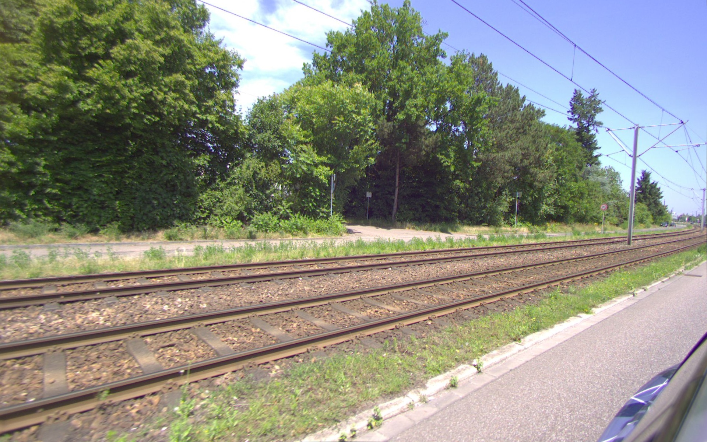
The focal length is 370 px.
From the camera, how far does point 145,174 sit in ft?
48.8

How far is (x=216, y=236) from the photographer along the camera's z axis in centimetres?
1617

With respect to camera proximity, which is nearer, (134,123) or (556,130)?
(134,123)

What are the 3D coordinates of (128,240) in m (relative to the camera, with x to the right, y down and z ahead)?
(-8.37, 0.88, 13.89)

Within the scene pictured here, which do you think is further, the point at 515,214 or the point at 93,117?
the point at 515,214

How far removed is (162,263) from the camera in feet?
28.0

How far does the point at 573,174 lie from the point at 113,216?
4861 cm

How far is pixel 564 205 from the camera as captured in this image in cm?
4460

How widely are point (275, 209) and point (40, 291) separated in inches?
514

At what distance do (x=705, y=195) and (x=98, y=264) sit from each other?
84.7m

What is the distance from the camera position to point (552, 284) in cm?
813

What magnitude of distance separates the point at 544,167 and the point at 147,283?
133ft

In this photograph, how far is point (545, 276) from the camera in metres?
9.52

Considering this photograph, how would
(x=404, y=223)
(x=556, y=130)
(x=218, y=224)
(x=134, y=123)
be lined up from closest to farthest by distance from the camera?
1. (x=134, y=123)
2. (x=218, y=224)
3. (x=404, y=223)
4. (x=556, y=130)

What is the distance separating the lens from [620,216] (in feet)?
204

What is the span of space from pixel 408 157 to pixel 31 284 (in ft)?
83.8

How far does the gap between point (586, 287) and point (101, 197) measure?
16.2 metres

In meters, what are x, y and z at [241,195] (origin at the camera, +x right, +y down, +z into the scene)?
(-5.22, -1.02, 17.81)

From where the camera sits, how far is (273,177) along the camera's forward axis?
18751 mm

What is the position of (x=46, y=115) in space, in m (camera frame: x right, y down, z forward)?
(-11.01, -3.54, 13.30)

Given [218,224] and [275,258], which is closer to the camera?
[275,258]

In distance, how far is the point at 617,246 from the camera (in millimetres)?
20074

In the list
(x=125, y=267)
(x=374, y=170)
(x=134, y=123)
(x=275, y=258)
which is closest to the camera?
(x=125, y=267)
